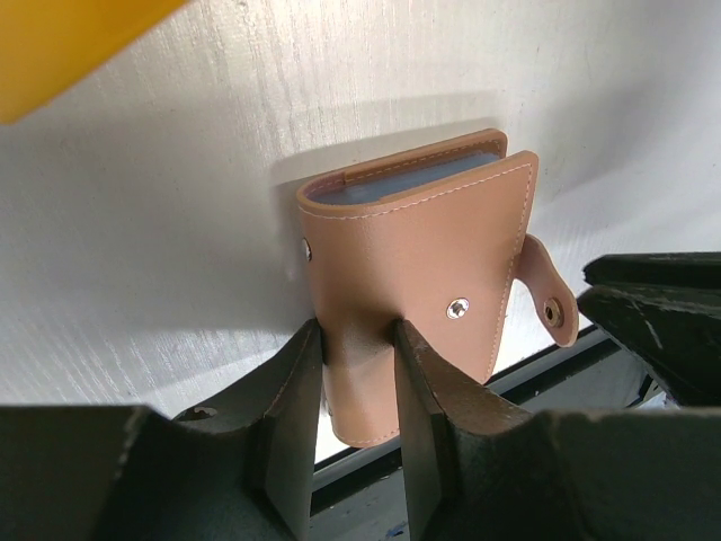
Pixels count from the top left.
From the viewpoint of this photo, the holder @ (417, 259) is 5 inches away.
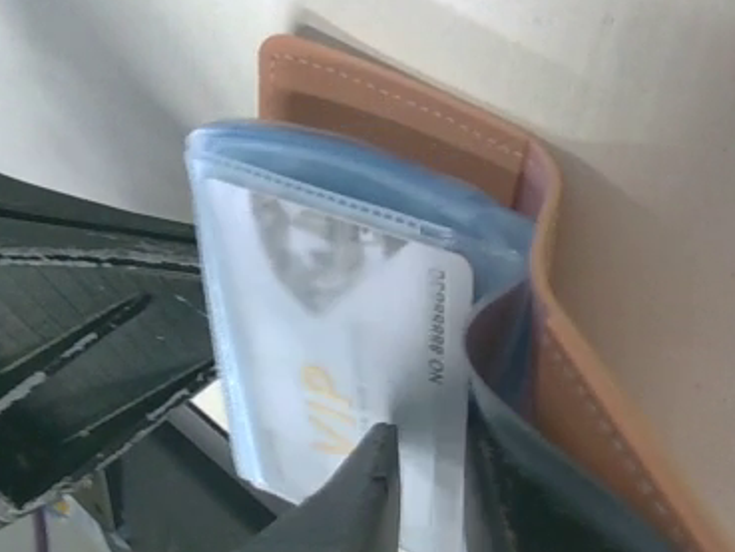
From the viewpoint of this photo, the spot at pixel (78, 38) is 9 inches away.
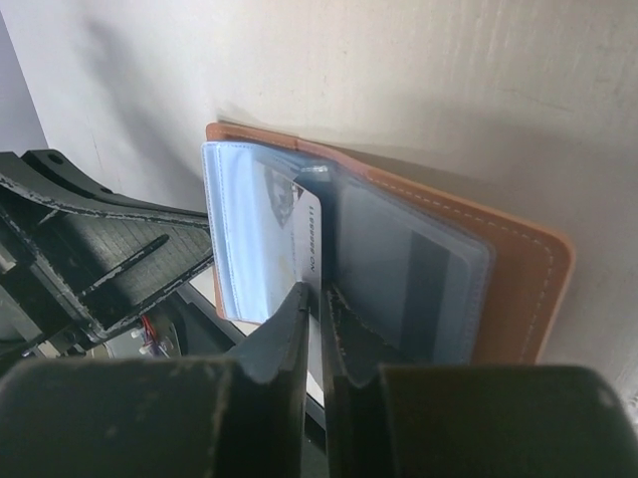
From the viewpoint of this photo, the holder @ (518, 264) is 4 inches away.
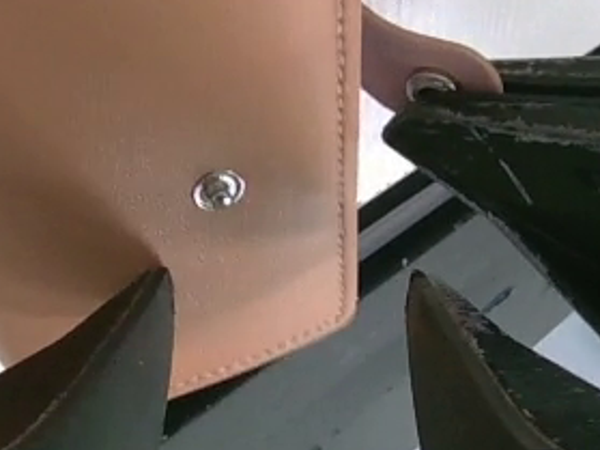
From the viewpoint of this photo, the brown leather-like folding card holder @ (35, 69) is 5 inches away.
